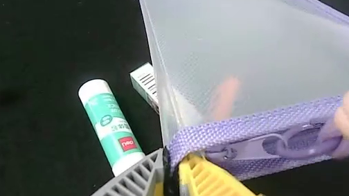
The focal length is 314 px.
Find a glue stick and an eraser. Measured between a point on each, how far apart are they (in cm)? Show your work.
Glue stick: at (111, 122), depth ≈ 18.7 cm
Eraser: at (145, 81), depth ≈ 20.6 cm
Gap across the image ≈ 3.0 cm
Depth gap = 20.6 - 18.7 = 1.9 cm
Total distance = sqrt(gap across the image^2 + depth gap^2) = sqrt(3.0^2 + 1.9^2) = 3.6 cm
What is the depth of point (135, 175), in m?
0.11
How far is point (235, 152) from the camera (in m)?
0.13
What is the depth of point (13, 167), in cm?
19.3
